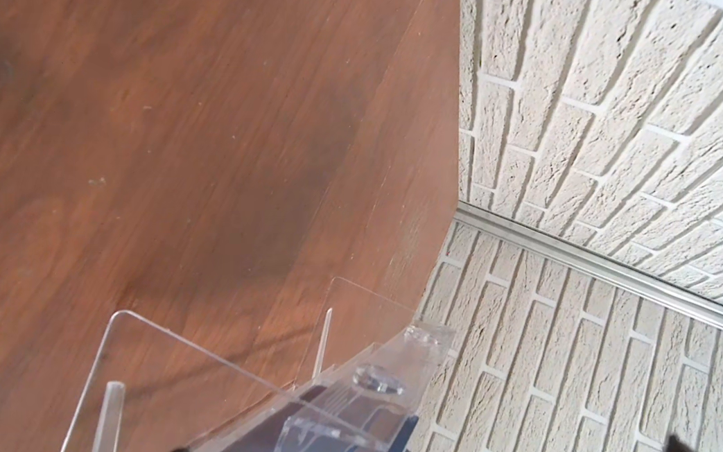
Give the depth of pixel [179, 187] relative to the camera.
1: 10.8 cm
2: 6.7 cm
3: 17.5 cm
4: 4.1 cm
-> 3
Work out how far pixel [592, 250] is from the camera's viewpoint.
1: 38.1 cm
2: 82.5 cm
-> 2
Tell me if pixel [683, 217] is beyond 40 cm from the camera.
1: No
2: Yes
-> 2
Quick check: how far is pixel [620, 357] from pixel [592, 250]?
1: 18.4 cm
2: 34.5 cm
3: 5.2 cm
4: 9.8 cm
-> 1
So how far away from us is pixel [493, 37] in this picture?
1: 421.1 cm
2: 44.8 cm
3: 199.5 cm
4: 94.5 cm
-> 2
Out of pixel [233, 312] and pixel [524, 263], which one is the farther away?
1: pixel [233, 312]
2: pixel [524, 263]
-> 2
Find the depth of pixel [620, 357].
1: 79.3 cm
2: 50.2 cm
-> 1
